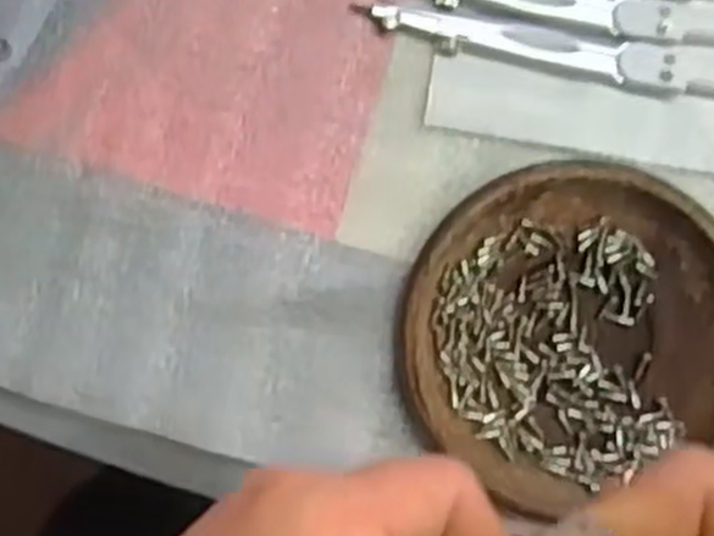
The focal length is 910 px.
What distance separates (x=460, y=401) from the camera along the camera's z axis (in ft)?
1.055

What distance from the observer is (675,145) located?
33.3 cm

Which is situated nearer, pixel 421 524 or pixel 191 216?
pixel 421 524

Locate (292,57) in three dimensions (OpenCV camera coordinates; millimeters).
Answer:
(-24, -76, 326)

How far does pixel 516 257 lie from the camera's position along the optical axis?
0.321 metres

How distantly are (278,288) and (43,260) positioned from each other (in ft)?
0.270

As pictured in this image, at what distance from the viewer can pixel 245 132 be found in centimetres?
32.2

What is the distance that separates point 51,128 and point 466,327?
160 mm

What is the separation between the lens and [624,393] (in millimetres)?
327

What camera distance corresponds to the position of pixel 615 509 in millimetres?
226

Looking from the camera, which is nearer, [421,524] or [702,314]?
[421,524]

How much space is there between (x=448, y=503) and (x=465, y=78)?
6.37 inches

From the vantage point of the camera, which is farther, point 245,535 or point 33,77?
point 33,77

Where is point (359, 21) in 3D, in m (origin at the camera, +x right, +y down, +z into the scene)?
(0.000, -0.089, 0.326)

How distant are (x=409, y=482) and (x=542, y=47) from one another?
6.83 inches

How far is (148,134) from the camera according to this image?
31.7 cm

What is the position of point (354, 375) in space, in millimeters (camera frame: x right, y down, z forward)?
(-2, 36, 319)

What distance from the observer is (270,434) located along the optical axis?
0.309 meters

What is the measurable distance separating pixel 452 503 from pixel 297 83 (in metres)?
0.164

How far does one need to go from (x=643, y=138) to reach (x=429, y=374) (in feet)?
0.364

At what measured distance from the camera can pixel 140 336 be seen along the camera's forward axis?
30.7 cm
